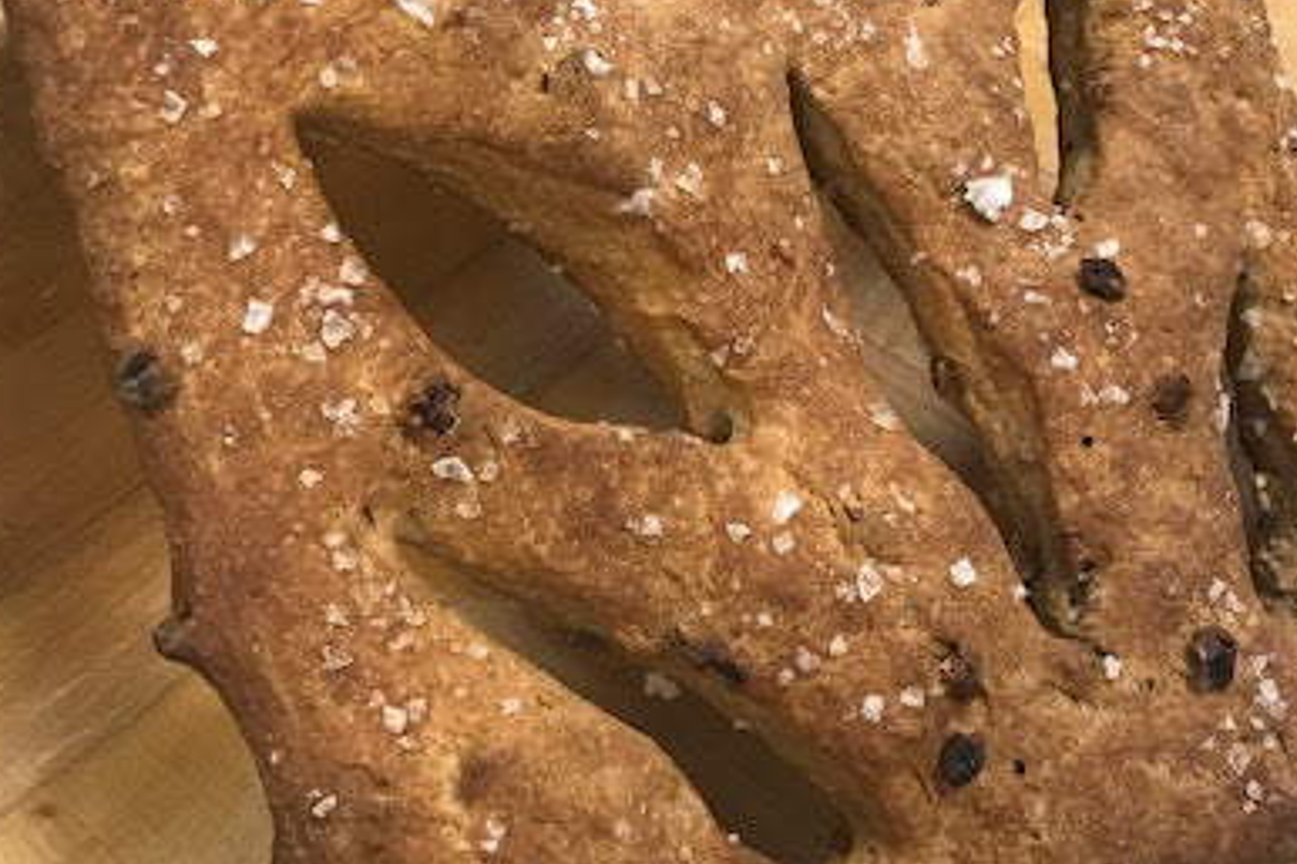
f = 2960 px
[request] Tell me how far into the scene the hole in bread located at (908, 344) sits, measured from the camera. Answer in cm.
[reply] 57.8 cm
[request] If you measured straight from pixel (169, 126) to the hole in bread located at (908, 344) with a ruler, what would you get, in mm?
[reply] 185 mm
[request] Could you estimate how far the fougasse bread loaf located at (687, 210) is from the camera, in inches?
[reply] 18.3 in
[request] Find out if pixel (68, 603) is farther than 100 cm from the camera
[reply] No
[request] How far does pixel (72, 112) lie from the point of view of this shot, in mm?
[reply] 439 mm
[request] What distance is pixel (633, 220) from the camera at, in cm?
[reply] 46.3 cm
